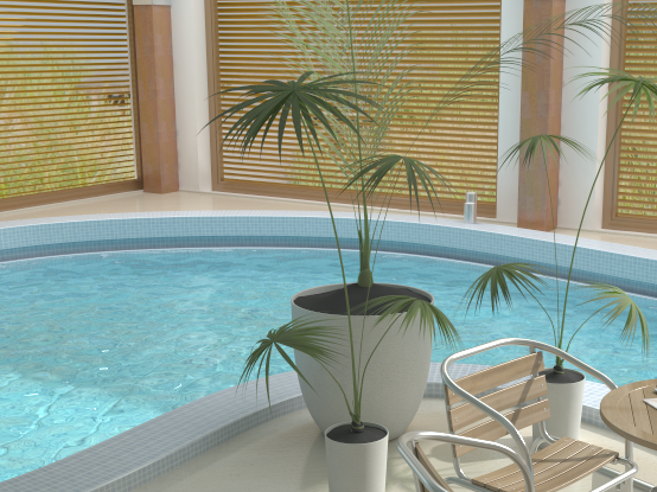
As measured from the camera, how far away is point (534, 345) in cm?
384

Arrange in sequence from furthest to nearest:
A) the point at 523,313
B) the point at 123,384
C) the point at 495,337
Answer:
the point at 523,313, the point at 495,337, the point at 123,384

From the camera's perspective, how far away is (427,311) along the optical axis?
4.17 metres

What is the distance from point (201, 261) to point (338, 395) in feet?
18.8

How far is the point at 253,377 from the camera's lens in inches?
261

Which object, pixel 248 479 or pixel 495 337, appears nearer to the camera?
pixel 248 479

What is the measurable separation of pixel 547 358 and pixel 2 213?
6.73 meters

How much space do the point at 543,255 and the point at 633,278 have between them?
3.16ft

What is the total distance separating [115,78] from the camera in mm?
17606

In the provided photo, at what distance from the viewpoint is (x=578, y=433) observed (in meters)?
4.67

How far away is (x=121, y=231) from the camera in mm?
10664

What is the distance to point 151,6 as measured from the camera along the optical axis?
1249 centimetres

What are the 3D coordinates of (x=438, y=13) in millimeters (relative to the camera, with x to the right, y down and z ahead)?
(1166, -2457, 11206)

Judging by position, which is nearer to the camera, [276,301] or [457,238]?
[276,301]

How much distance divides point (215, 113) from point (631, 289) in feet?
19.8

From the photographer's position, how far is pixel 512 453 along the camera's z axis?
3.08 metres

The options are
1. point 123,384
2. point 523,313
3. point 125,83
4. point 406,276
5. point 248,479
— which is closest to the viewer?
point 248,479

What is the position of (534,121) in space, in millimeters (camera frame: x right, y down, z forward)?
(1959, -1186, 9959)

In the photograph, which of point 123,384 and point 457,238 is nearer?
point 123,384

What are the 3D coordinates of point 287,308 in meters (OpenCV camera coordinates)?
(-0.32, 0.50, 8.34)

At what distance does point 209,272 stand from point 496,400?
20.6ft

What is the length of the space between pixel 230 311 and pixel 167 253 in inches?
98.8

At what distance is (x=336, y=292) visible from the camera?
4.81 meters
